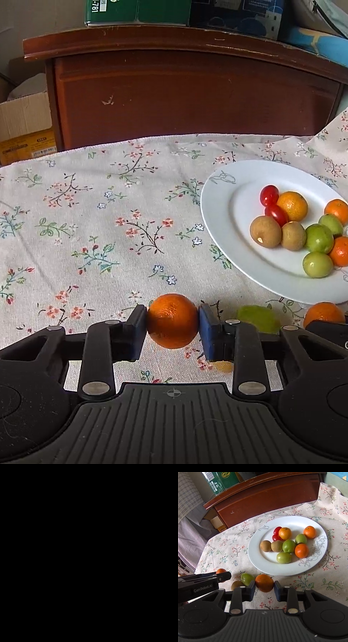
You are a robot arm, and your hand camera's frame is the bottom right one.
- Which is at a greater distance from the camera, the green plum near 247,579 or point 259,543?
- Point 259,543.
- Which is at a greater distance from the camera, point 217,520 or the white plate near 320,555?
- Point 217,520.
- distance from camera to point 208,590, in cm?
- 12.0 cm.
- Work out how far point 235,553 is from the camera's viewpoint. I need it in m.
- 0.292 m.
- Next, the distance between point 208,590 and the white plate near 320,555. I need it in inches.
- 8.1 in.
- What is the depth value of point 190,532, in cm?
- 45.0 cm.
